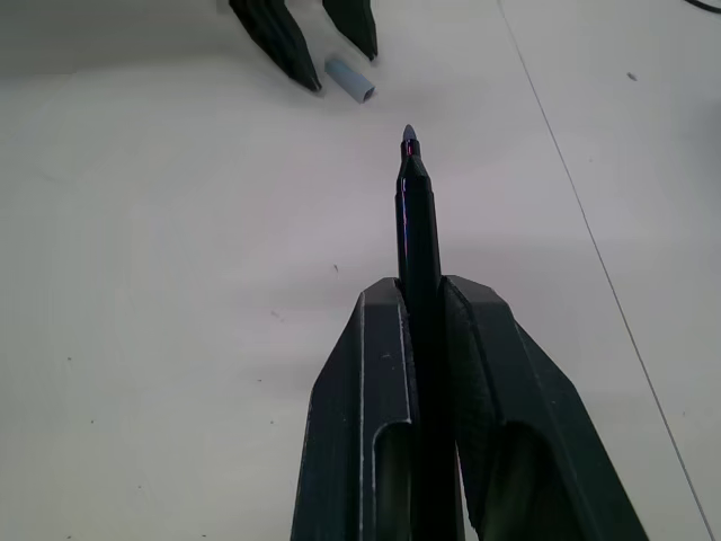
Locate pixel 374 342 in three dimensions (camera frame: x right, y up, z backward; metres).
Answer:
(0.003, -0.011, -0.069)

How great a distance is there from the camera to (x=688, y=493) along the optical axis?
0.199m

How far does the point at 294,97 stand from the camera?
0.921ft

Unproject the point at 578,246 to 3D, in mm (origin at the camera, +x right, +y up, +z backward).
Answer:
(129, 14, -255)

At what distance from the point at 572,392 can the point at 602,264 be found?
22.0 centimetres

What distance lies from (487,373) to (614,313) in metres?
0.213

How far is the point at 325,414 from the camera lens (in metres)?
0.063

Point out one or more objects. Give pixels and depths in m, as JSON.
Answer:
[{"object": "marker", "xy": [417, 225], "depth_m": 0.097}]

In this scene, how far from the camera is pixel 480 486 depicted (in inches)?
2.52

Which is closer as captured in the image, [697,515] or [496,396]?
[496,396]

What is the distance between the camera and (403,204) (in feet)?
0.328

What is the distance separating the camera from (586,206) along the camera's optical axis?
0.271 meters

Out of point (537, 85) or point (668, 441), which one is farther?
point (537, 85)

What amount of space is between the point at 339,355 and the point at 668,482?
0.209m

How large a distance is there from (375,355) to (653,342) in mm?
229

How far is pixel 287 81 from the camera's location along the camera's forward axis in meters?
0.286

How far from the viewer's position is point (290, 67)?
270mm

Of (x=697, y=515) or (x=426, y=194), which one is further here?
(x=697, y=515)
